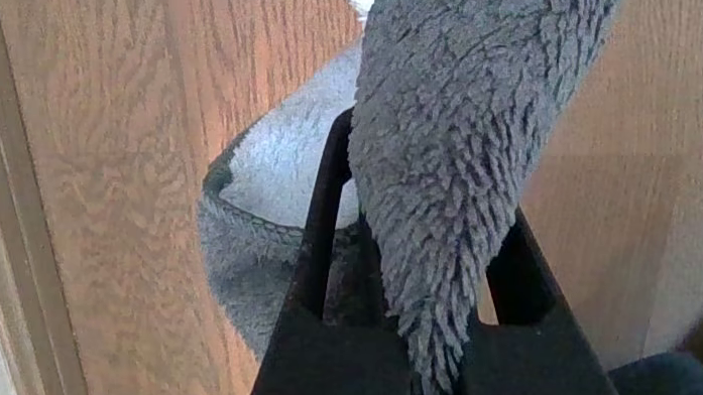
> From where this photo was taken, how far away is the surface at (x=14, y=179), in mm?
Looks like 473 millimeters.
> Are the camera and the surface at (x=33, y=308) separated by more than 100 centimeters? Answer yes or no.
no
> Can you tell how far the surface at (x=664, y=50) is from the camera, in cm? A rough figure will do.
It's about 45 centimeters away.
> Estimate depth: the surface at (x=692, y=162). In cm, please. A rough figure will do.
49 centimeters from the camera.
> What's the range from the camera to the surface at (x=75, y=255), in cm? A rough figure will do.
The camera is 53 centimeters from the surface at (x=75, y=255).
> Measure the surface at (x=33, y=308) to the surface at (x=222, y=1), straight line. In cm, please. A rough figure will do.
~28 centimeters
